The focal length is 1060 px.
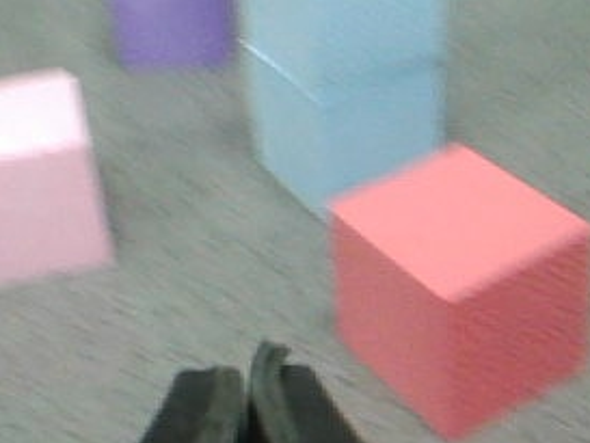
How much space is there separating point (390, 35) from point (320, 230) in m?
0.09

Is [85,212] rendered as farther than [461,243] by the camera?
Yes

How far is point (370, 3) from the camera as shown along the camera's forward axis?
402 mm

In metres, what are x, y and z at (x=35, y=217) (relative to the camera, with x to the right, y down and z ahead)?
(-0.103, -0.002, 0.414)

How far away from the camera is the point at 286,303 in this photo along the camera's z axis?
407 mm

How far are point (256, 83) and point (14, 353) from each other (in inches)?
6.10

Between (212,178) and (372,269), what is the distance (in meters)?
0.16

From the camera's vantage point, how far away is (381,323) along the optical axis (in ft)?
1.16

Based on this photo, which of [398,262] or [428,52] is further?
[428,52]

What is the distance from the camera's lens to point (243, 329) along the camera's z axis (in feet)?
1.30

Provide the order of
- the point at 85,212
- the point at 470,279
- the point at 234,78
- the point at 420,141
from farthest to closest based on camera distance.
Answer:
the point at 234,78, the point at 420,141, the point at 85,212, the point at 470,279

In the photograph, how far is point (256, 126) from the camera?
1.696 ft

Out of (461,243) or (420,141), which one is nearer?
(461,243)

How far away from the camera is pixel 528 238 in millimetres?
334

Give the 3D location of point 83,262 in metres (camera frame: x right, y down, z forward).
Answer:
(-0.087, 0.017, 0.432)

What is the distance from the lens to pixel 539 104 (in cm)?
51.8

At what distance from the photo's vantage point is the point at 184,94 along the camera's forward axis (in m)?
0.55

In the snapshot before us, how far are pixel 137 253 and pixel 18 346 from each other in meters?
0.07

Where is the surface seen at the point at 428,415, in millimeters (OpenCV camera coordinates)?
(43, 63, 350)

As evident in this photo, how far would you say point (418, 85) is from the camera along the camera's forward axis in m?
0.44

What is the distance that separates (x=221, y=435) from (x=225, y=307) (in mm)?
311

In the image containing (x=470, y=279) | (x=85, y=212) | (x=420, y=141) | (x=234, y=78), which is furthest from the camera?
(x=234, y=78)

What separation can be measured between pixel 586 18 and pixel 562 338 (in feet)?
0.94
